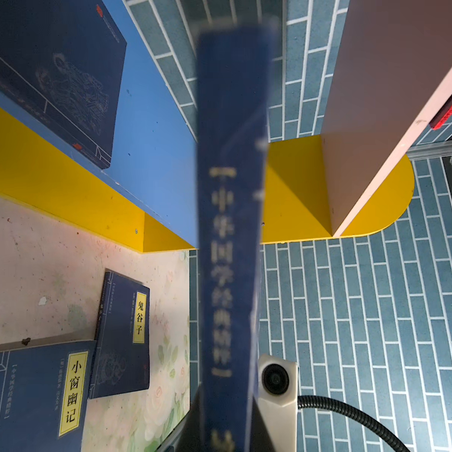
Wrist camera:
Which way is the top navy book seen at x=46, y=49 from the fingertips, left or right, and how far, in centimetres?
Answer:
left by 11.9 centimetres
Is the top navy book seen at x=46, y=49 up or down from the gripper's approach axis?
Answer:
up
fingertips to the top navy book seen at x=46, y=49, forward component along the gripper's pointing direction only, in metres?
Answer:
approximately 0.146 metres
